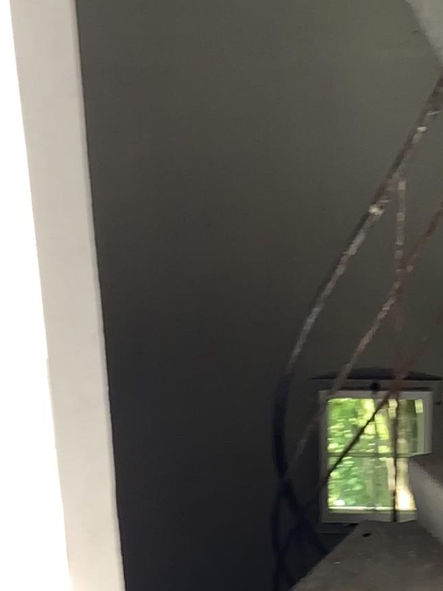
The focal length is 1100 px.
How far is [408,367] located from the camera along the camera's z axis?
183 inches

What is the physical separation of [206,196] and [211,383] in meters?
0.80

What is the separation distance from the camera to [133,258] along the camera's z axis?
14.2 ft

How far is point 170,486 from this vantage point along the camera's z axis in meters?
4.64

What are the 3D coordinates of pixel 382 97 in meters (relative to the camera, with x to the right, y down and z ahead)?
(0.65, -0.80, 4.42)

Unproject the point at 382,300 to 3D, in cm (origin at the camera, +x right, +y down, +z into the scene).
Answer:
(68, 2, 463)

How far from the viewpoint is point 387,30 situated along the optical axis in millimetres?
4348

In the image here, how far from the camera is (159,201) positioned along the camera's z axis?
4.32 m

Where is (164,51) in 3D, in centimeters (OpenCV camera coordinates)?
(-21, -91, 416)

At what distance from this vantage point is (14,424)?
1940 millimetres

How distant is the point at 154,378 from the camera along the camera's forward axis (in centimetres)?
448

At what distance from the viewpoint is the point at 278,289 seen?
462cm

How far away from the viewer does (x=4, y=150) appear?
1754 millimetres
